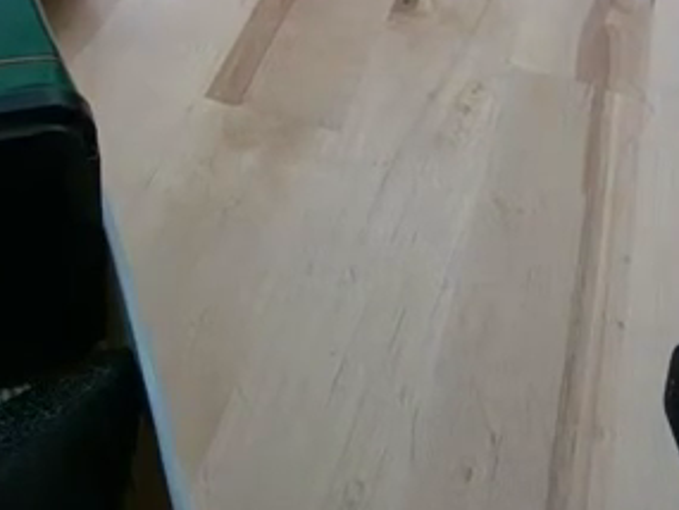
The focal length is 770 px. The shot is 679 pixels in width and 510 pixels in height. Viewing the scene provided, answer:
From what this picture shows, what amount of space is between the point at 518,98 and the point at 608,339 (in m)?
0.084

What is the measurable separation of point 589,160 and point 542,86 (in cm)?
3.2

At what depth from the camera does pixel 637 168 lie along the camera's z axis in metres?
0.226

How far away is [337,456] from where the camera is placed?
0.567 ft

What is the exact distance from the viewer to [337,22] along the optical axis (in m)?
0.255

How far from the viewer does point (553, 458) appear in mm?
176

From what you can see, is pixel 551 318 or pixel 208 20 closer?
pixel 551 318

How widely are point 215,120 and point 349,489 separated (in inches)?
4.45

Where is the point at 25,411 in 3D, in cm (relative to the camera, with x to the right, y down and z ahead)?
(-3.4, 1.7, 8.4)

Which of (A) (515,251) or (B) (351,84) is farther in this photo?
(B) (351,84)

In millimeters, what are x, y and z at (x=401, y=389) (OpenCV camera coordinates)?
(15, 32, 182)

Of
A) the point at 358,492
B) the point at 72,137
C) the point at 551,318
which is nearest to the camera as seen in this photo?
the point at 72,137

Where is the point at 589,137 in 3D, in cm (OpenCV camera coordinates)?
(7.5, -3.5, 23.1)

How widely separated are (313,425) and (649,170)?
12.6 cm

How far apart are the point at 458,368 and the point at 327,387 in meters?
0.032

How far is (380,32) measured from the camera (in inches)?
10.00

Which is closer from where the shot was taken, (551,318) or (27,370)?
(27,370)

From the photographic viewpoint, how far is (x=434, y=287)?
0.199 meters

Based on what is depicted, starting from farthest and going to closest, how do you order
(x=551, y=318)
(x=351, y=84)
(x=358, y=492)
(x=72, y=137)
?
(x=351, y=84) → (x=551, y=318) → (x=358, y=492) → (x=72, y=137)

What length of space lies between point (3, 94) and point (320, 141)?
0.151 m

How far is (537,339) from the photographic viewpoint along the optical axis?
0.631 ft

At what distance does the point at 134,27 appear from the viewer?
246mm

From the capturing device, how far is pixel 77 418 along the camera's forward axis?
8.7cm
